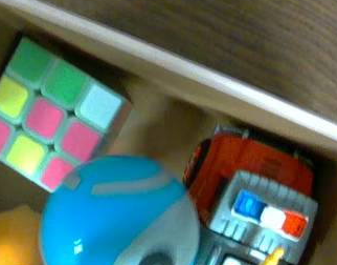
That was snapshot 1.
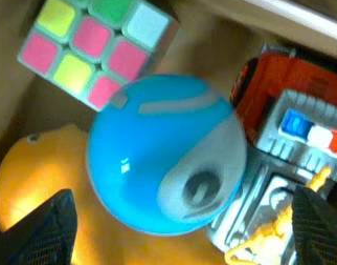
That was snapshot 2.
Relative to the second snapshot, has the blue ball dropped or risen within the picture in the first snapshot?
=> dropped
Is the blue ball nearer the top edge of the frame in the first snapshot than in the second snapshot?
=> no
